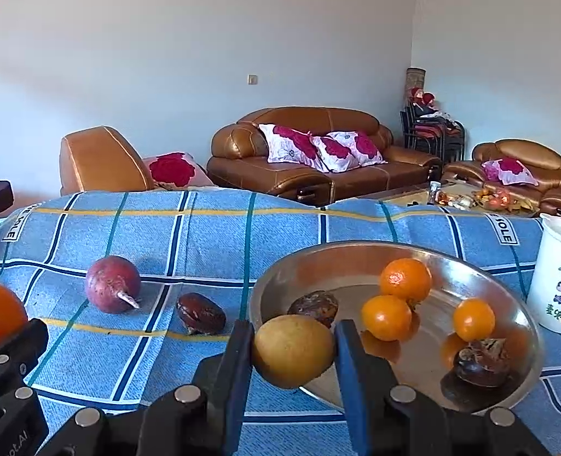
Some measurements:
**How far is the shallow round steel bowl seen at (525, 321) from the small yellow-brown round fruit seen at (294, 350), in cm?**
22.8

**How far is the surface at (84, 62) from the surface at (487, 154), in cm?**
392.0

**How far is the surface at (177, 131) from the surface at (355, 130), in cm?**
174.7

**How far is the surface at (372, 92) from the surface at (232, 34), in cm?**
190.4

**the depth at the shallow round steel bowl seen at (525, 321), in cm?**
21.5

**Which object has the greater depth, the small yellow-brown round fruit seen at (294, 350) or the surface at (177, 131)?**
surface at (177, 131)

